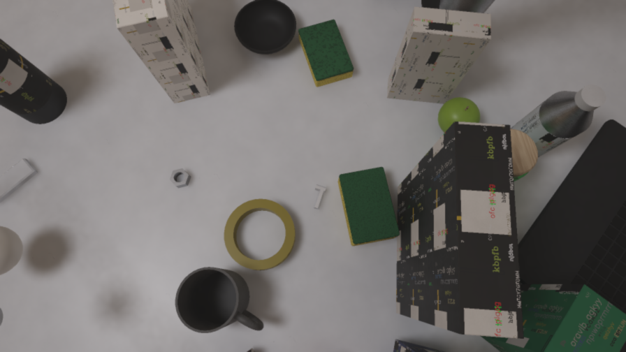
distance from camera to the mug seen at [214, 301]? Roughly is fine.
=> About 582 mm
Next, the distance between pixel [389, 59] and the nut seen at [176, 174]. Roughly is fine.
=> About 401 mm
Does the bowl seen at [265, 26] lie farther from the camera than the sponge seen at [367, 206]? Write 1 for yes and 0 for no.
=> 1
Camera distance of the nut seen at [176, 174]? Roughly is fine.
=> About 627 mm
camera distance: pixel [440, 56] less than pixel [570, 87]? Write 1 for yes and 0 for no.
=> 1
